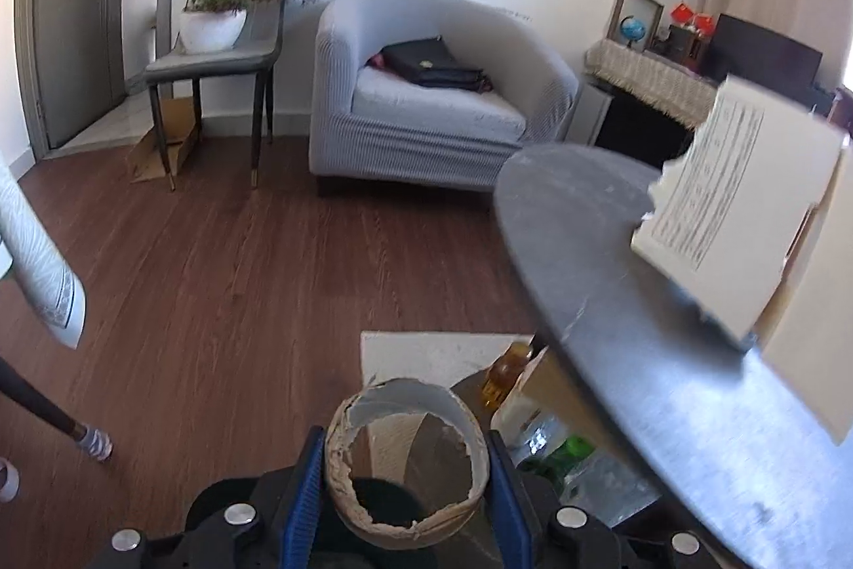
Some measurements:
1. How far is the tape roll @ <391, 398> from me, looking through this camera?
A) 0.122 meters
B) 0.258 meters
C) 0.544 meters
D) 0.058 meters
A
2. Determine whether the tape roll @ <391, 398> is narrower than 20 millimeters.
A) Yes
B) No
B
